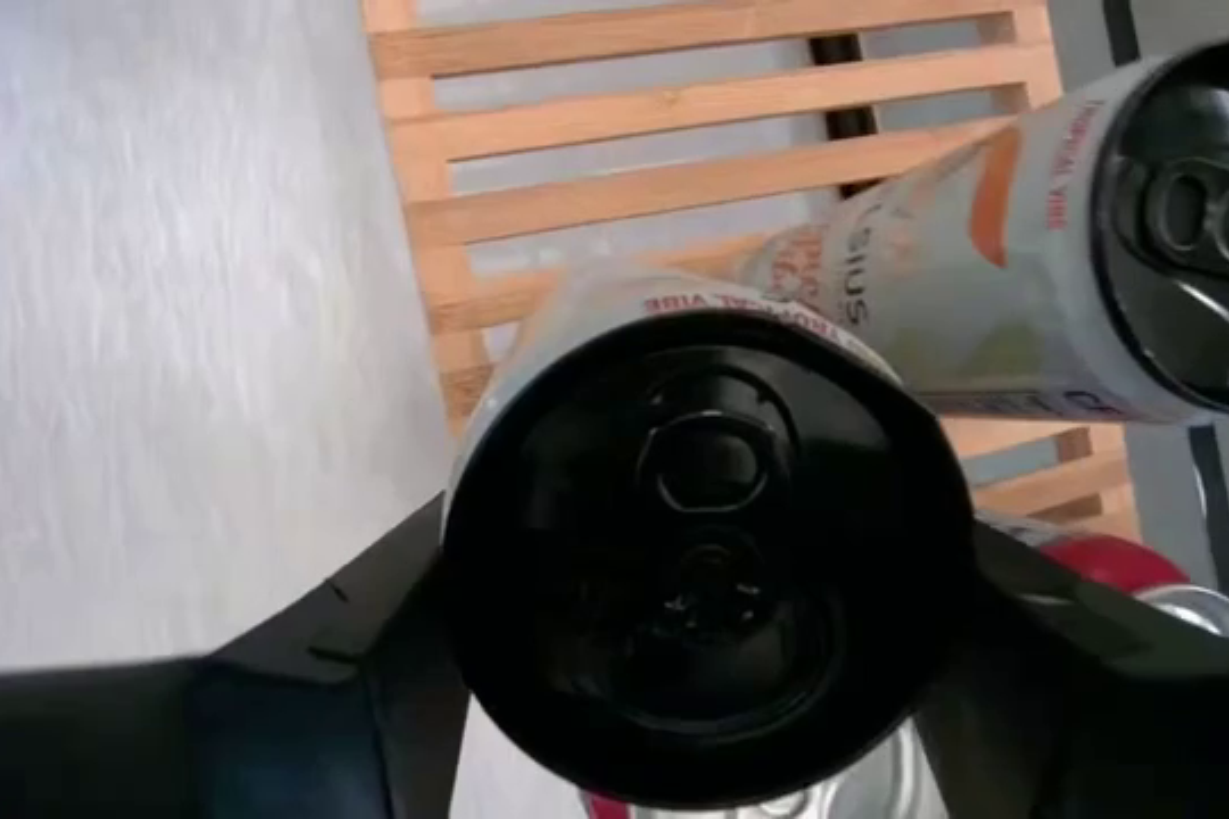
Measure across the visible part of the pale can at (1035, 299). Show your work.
Physical size ≈ 5.2 cm
Edge pixels: (1035, 110), (1035, 419)
Size in the image = 419 - 110 = 309 px
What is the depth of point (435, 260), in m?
0.236
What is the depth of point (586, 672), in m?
0.083
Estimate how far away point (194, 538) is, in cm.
37.2
